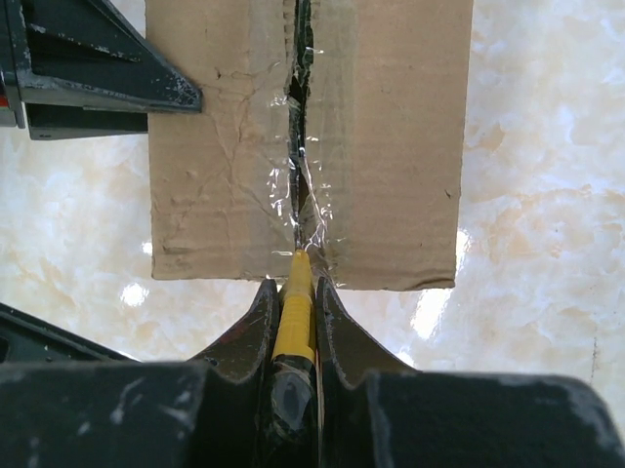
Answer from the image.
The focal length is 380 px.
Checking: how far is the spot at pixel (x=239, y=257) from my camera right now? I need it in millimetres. About 206 mm from the camera.
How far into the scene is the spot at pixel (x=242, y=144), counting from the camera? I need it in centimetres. It's 20.0 cm away.
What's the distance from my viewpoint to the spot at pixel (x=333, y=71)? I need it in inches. Maybe 7.5 in.
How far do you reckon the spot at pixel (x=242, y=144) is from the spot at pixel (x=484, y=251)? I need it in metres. Best guess: 0.203 m.
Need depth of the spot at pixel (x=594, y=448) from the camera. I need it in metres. Around 0.031 m.
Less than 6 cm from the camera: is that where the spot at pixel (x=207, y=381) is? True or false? True
